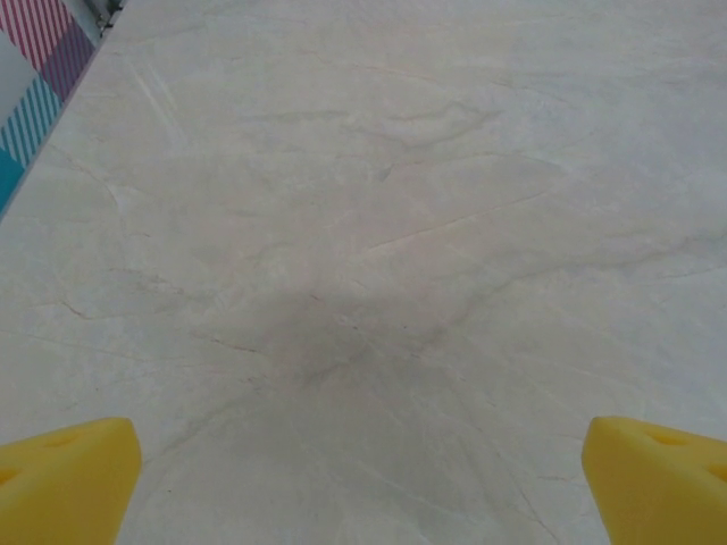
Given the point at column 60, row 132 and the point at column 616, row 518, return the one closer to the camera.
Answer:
the point at column 616, row 518
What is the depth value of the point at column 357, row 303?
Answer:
22.7 cm
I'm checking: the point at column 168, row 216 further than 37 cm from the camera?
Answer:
no
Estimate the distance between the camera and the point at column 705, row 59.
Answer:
27.8 cm
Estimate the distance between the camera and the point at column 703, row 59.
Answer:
27.8 cm
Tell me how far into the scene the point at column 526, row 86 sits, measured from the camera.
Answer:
28.9 cm
